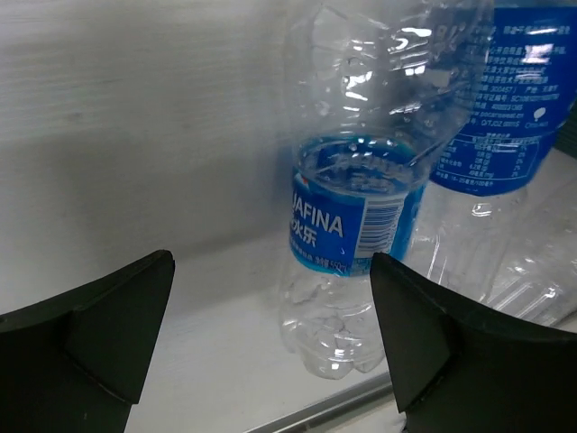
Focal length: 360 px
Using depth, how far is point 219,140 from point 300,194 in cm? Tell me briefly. Just about 4.3 centimetres.
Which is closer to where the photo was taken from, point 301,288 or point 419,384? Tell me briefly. The nearer one is point 419,384.
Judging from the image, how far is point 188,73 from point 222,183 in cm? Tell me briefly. It comes to 5.1 centimetres.
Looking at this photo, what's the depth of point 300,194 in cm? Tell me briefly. Depth: 14.8 centimetres.
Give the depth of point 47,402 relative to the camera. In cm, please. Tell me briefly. 7.4 centimetres.
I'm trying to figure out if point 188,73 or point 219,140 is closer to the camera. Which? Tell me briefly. Closer: point 188,73
